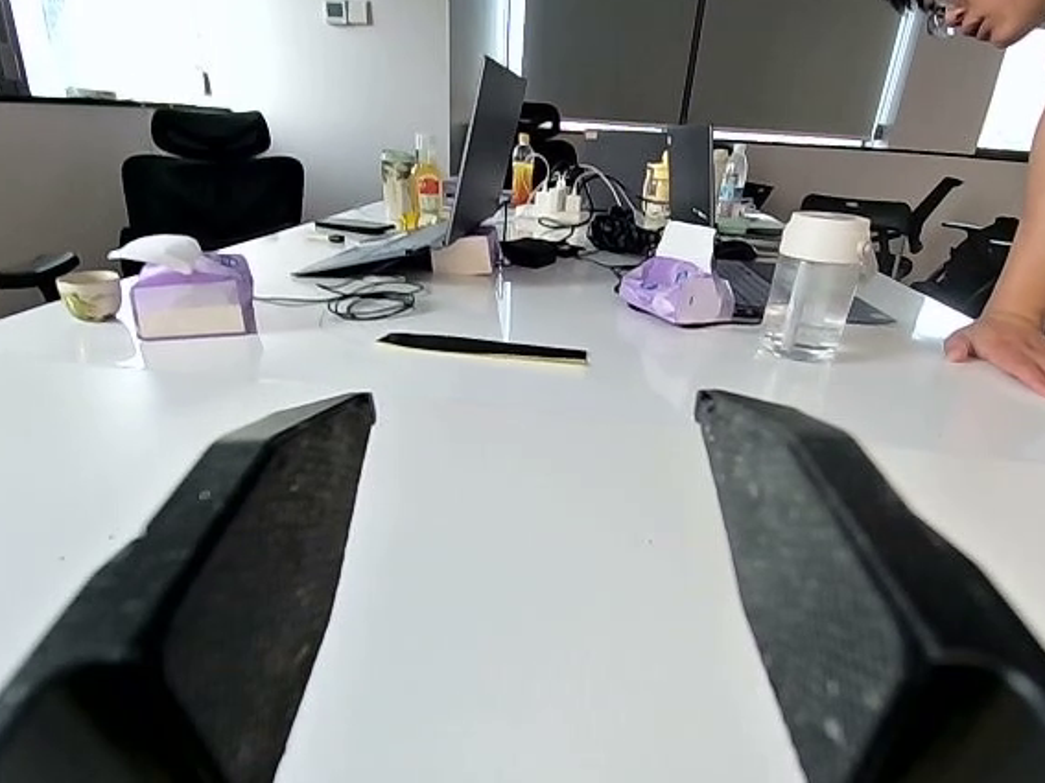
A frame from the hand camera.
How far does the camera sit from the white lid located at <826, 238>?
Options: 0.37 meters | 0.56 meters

0.56 meters

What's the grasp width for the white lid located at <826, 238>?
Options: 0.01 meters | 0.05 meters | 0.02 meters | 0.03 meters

0.05 meters

